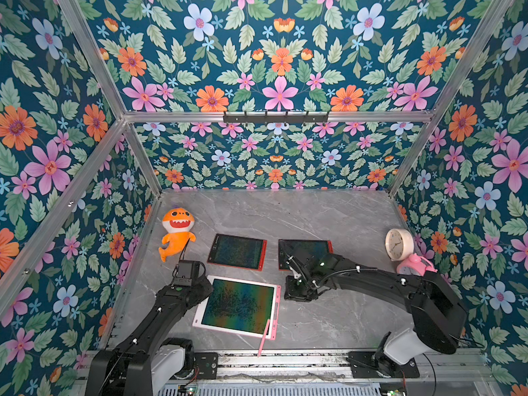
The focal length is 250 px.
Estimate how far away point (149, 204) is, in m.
1.218
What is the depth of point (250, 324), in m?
0.833
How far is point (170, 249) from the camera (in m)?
0.981
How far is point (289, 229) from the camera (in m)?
1.088
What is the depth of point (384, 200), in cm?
119.7
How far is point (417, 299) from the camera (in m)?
0.445
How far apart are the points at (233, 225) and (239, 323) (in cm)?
41.3
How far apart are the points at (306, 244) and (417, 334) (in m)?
0.578
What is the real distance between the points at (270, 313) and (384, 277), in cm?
46.2
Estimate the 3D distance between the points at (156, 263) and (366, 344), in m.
0.814
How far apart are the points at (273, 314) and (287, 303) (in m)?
0.065
